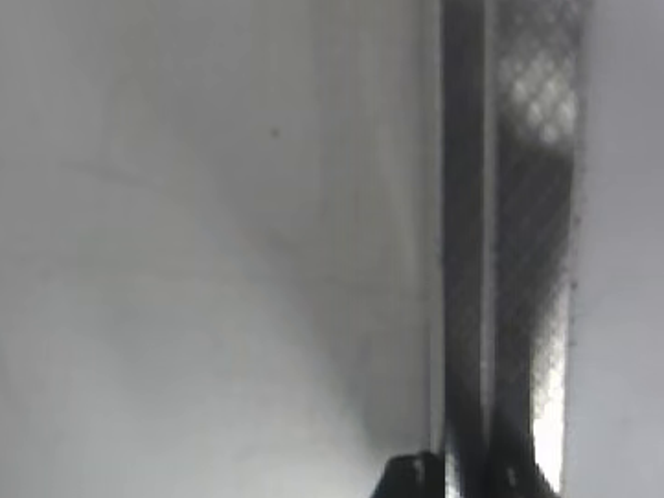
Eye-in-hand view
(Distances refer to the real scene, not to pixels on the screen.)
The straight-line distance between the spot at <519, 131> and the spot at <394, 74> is 1.7 cm.
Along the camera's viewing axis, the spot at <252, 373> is 12.4 cm out.
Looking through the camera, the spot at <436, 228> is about 11.7 cm away.
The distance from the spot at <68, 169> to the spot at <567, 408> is 7.3 cm.
